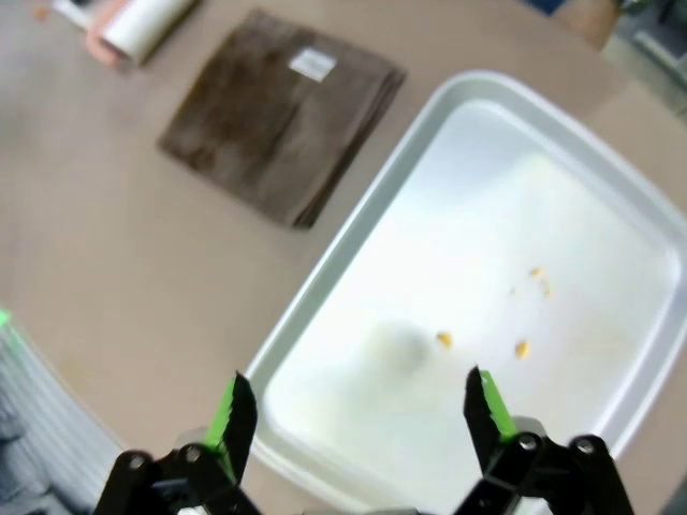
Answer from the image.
In terms of distance from the camera, does the point at <558, 449> exceed the point at <538, 150>?

no

Could you check which is nearer to the camera, the point at <584, 338> or the point at <545, 441>?

point at <545, 441>

How far does the point at <345, 468> lie from the point of view of this shot? Use cm. Leave out the unit.

29

what is distance of the point at <210, 202> to the camera
Use cm. Leave out the unit.

31

In this picture, how far from the camera is the point at <249, 328>? Use cm. Leave out the unit.

31

Compute the norm of the vector from the point at <584, 338> to the point at <545, 441>. Use cm. Leave out the unit.

24

How much distance lies between the point at <345, 468> and the point at <558, 449>, point to point? Use cm. Leave out the unit.

24

Please compute the straight-line distance between the point at <538, 150> and the point at <249, 328>. Use cm. Leave out the unit.

28

